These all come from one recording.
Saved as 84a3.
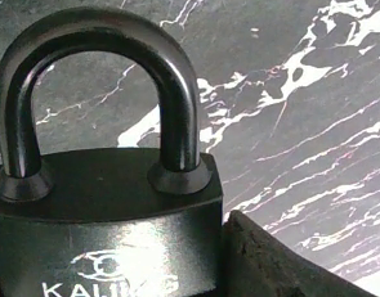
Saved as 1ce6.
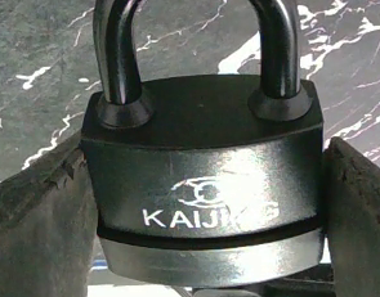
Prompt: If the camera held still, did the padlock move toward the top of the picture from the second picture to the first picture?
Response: no

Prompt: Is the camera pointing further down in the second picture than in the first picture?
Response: yes

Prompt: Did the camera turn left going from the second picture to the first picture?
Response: no

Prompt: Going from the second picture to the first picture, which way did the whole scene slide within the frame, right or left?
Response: left

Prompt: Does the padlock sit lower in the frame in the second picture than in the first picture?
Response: no

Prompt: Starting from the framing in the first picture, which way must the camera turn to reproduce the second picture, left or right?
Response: left

